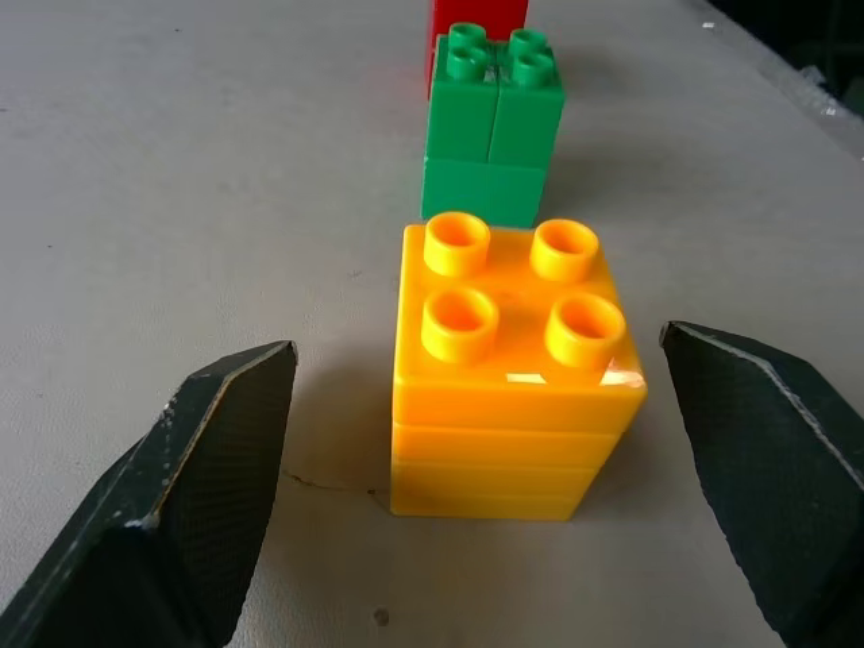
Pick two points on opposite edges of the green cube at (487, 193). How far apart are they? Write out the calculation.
Physical size ≈ 3.0 cm
Opposite edges: (423, 188), (540, 198)
Size in pixels = √((540 - 423)² + (198 - 188)²) = 117 px
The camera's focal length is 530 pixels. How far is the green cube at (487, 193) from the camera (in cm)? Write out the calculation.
Distance from the camera = focal length × physical size / size in pixels = 530 × 3.0 / 117 = 13.6 cm
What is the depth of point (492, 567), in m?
0.08
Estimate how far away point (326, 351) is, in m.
0.11
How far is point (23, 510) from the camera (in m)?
0.08
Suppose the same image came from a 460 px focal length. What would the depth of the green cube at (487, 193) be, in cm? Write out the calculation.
Distance from the camera = focal length × physical size / size in pixels = 460 × 3.0 / 117 = 11.8 cm
